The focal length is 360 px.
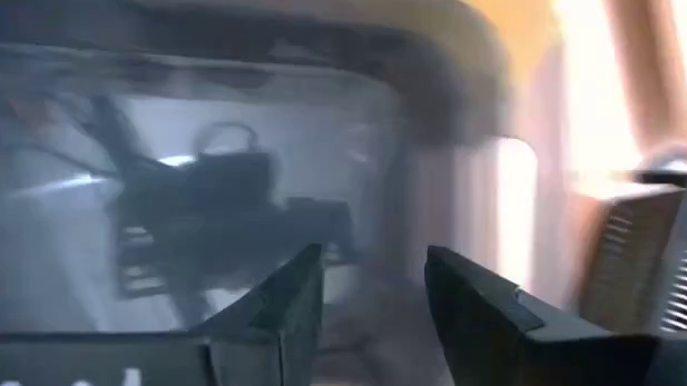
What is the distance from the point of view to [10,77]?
0.158 meters

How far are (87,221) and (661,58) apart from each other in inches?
14.54

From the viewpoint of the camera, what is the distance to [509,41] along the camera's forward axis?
23.4 cm

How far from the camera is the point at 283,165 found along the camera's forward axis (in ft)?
0.638

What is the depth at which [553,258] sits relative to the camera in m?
0.257

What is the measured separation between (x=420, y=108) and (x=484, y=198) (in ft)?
0.249

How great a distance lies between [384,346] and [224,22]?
0.201 meters

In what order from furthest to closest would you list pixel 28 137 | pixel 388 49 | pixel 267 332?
pixel 388 49 > pixel 28 137 > pixel 267 332

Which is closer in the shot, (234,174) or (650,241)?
(234,174)

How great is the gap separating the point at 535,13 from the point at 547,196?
125 mm

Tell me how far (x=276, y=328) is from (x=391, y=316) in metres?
0.172

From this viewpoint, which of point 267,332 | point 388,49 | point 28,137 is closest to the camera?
point 267,332

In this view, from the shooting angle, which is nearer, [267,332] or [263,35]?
[267,332]

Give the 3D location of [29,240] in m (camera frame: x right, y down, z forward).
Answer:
(-0.144, 0.022, 0.164)

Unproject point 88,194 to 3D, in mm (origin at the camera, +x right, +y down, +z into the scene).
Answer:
(-120, 1, 169)

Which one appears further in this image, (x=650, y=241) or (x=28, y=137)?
(x=650, y=241)

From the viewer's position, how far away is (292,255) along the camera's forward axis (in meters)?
0.199

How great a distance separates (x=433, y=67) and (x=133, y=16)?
0.534 feet

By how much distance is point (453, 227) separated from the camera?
9.04 inches

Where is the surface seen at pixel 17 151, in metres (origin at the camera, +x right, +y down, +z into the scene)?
(-0.146, -0.018, 0.160)

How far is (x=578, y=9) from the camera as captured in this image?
0.251 metres

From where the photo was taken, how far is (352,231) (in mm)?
208

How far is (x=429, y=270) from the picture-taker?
0.102 metres
